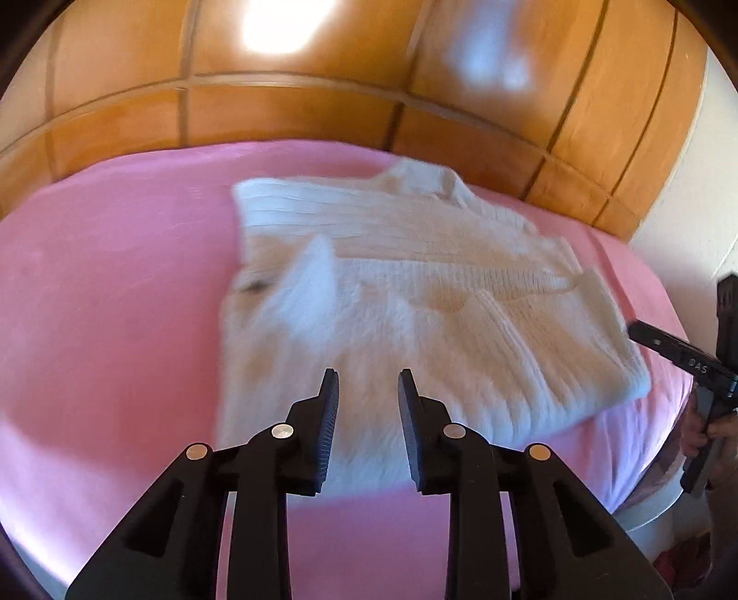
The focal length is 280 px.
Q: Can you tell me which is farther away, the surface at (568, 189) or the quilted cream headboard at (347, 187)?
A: Not in this picture.
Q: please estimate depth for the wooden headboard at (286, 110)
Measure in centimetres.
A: 38.2
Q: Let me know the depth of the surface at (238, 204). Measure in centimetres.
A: 26.6
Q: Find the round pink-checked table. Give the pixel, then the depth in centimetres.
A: Can't see any round pink-checked table.
